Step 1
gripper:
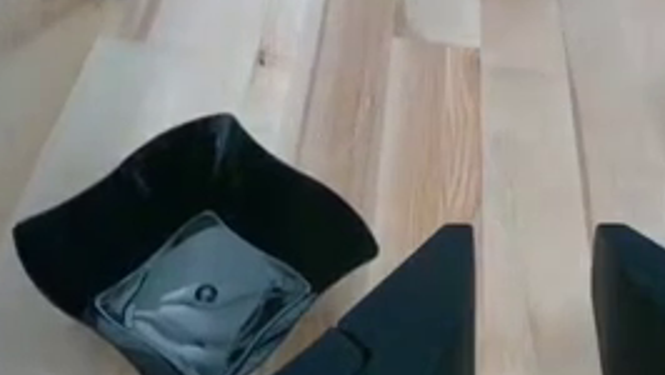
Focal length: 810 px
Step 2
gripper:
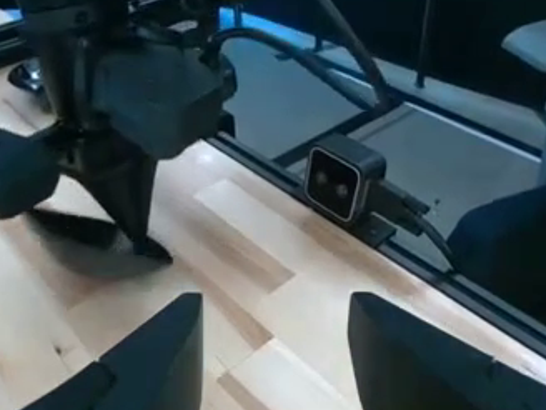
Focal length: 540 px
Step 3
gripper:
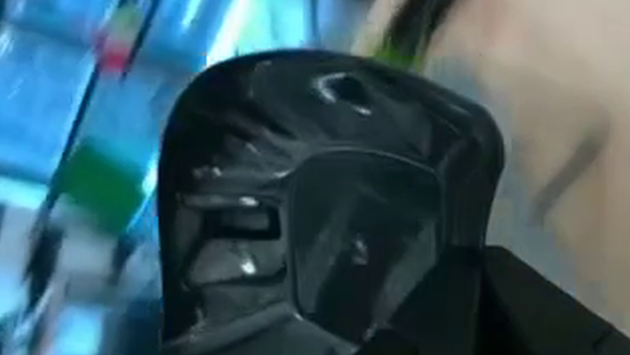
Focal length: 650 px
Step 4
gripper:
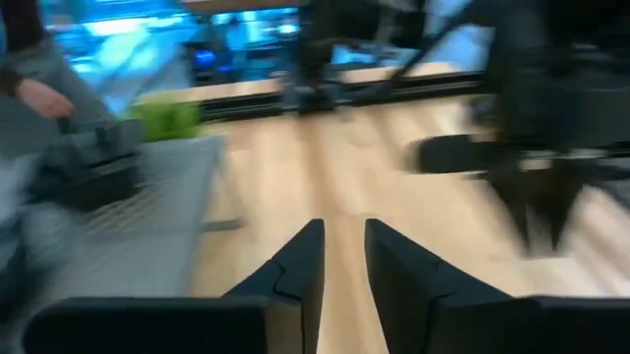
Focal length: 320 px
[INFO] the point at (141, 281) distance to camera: 8.2 inches
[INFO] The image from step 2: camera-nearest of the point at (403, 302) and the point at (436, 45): the point at (403, 302)
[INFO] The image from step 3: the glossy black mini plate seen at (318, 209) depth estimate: 5.3 inches
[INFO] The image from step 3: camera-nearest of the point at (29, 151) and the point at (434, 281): the point at (434, 281)
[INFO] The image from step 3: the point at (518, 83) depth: 20.4 inches
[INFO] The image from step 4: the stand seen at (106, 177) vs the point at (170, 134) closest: the stand seen at (106, 177)
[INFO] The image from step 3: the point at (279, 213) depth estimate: 5.4 inches
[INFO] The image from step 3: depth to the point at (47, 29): 164.8 inches
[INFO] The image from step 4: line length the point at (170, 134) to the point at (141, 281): 8.6 inches
